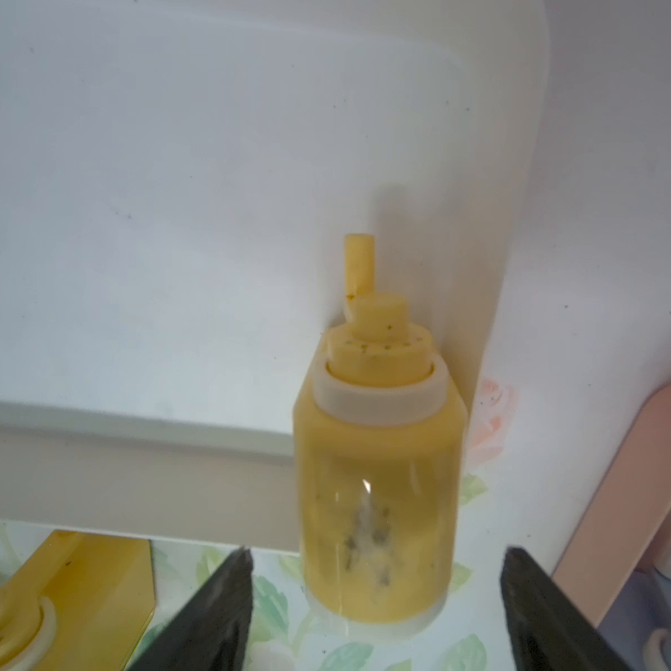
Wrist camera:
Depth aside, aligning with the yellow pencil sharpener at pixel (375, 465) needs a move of 0.001 metres left and 0.028 metres up.
